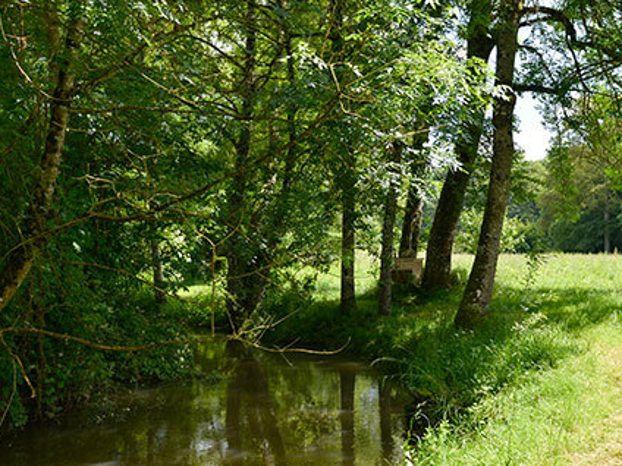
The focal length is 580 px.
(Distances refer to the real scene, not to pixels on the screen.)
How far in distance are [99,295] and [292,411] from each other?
10.5 feet

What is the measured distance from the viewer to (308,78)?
5737 mm

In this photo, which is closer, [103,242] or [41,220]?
[41,220]

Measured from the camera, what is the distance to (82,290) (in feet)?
25.8

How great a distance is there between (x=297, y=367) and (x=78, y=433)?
14.4ft

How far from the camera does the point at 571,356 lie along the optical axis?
7.47m

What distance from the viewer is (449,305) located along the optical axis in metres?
12.3

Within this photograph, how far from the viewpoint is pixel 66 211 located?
23.7ft

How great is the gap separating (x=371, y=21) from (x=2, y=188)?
460cm

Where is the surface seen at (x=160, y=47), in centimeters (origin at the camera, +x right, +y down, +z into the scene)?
(-141, -180, 604)

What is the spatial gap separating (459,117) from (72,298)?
5859 millimetres

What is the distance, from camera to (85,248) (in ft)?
27.0

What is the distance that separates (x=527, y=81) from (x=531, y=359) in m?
6.10

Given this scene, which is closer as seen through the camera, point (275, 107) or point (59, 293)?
point (275, 107)

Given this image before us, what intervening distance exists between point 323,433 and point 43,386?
142 inches

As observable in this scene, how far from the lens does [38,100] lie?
595 cm

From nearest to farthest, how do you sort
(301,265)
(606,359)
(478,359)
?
1. (606,359)
2. (478,359)
3. (301,265)

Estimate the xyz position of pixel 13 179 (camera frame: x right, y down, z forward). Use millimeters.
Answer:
(-3004, -546, 6703)

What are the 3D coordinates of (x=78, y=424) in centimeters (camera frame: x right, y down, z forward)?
(-313, 266, 870)

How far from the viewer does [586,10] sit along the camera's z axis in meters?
9.60

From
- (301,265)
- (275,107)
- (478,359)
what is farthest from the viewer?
(301,265)

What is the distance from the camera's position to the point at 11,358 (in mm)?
7693
